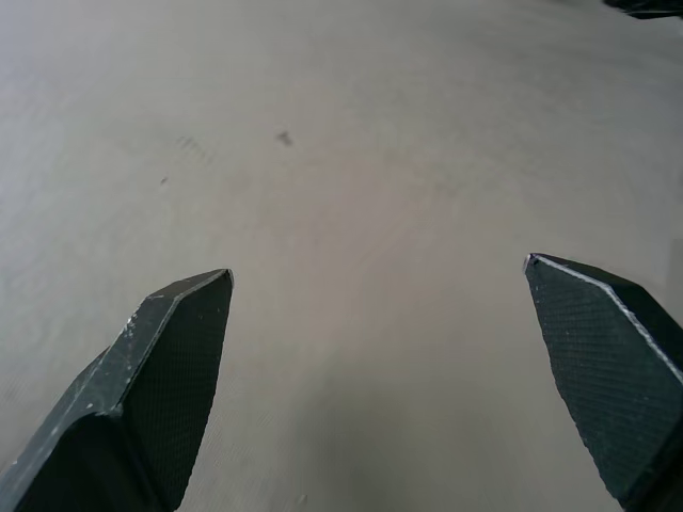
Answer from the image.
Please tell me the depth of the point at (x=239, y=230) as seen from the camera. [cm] The depth is 15.3 centimetres.
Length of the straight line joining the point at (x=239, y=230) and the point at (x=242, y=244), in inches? It's about 0.3 inches.
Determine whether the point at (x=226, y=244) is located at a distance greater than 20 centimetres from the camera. no
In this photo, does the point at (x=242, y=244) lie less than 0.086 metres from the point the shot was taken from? no
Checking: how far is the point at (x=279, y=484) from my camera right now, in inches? Looks like 3.6 inches.
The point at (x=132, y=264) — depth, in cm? About 13.9 centimetres from the camera.
